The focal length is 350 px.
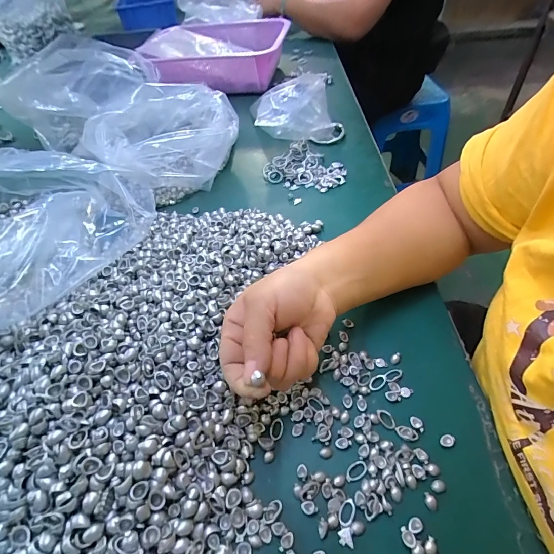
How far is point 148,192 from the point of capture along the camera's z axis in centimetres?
48.6

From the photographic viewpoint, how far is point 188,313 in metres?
0.309

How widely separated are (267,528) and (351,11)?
40.02 inches

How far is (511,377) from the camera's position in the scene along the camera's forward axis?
0.234 metres

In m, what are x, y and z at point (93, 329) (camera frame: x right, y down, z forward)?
(-0.159, 0.046, 0.302)

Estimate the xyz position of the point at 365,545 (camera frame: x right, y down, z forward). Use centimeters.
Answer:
(5.8, 17.5, 22.6)

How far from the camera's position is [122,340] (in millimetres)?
296

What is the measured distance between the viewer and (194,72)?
659 millimetres

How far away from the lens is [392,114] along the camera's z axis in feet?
3.537

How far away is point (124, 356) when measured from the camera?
0.285 metres

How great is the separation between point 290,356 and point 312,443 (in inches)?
3.00

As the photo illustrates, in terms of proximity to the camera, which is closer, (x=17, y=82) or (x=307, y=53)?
(x=17, y=82)

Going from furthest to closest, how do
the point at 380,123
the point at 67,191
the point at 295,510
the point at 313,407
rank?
the point at 380,123 > the point at 67,191 > the point at 313,407 > the point at 295,510

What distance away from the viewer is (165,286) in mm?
329

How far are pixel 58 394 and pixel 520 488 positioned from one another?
1.087 ft

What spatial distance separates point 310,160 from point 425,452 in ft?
1.319

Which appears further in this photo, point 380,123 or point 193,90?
point 380,123

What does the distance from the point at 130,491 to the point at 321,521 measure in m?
0.129

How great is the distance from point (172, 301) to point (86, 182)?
221 millimetres

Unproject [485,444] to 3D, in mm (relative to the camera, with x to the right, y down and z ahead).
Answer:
(155, 125, 258)

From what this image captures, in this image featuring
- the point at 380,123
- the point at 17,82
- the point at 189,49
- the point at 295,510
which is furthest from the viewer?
the point at 380,123

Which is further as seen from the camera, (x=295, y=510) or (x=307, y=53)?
(x=307, y=53)

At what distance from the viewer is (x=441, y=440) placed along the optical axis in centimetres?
26.1
